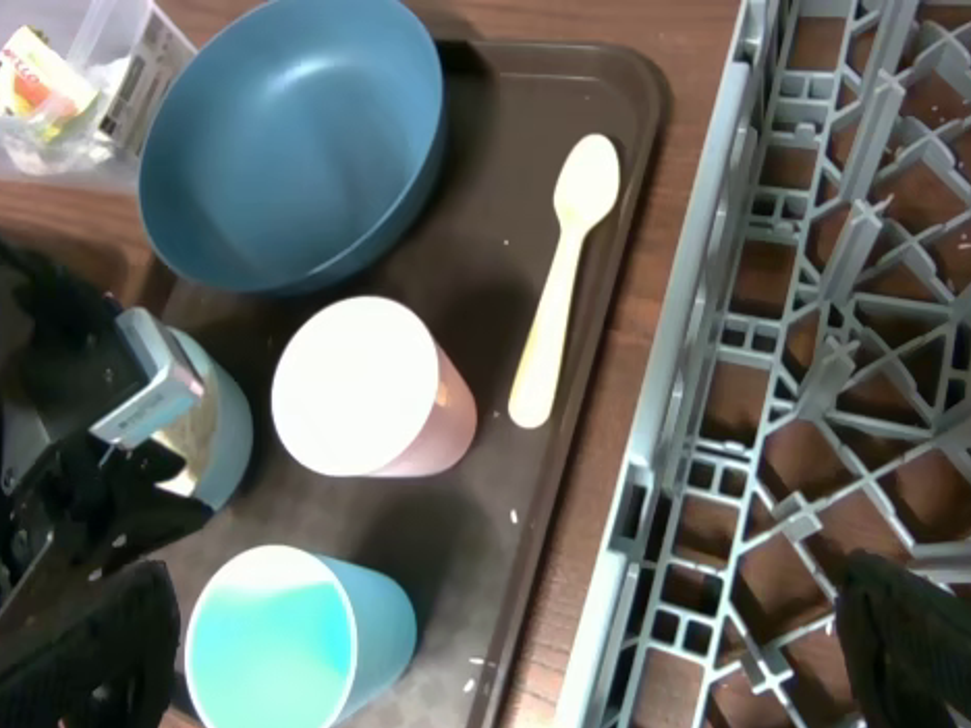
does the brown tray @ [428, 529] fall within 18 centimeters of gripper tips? no
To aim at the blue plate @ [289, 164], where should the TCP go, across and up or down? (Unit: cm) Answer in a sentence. The in-plane displacement between the gripper axis and the blue plate @ [289, 164] amounts to 13 centimeters to the left and 1 centimeter up.
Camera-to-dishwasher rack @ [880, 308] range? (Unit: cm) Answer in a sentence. The range from the camera to the dishwasher rack @ [880, 308] is 30 centimeters.
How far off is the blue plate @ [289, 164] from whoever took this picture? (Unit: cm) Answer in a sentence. The blue plate @ [289, 164] has a depth from the camera of 43 centimeters.
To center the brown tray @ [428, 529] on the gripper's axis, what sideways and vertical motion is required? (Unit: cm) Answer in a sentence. To line the gripper up with the brown tray @ [428, 529] in its own frame, it should move 3 centimeters to the left and 14 centimeters down.
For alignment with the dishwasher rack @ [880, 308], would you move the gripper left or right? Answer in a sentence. From the hand's current position, the dishwasher rack @ [880, 308] is to the right.
